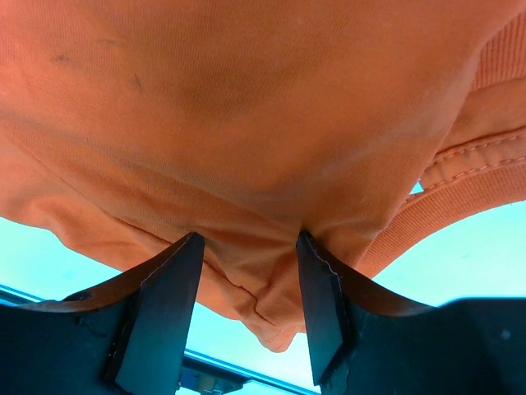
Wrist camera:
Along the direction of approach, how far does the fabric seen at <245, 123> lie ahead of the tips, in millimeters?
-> 6 millimeters
